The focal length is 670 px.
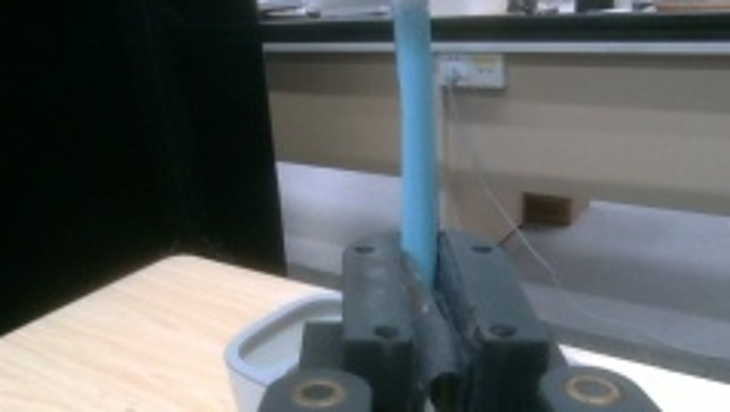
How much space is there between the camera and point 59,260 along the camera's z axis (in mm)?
1388

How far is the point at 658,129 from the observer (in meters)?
1.489

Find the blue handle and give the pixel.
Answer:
(413, 105)

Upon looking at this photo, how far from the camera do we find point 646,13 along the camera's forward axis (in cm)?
100.6

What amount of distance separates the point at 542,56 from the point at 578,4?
0.511ft

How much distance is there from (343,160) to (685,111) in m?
0.931

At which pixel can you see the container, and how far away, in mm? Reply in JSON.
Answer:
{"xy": [267, 346], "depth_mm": 299}

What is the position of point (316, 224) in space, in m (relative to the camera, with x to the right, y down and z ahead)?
(-0.187, 0.072, 2.545)

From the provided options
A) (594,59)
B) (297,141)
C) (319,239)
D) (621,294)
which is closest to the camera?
(594,59)

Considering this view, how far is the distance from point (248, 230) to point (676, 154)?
38.59 inches

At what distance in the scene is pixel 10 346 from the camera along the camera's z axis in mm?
526

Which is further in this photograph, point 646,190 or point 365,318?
point 646,190

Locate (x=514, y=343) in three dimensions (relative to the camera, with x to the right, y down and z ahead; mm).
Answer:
(18, 16, 78)

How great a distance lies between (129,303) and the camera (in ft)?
1.910

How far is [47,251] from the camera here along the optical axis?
1.360 meters

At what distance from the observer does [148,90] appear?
1.452m

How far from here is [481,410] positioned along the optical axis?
0.262ft

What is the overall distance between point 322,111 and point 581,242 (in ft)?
3.178

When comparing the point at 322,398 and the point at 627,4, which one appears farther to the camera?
the point at 627,4
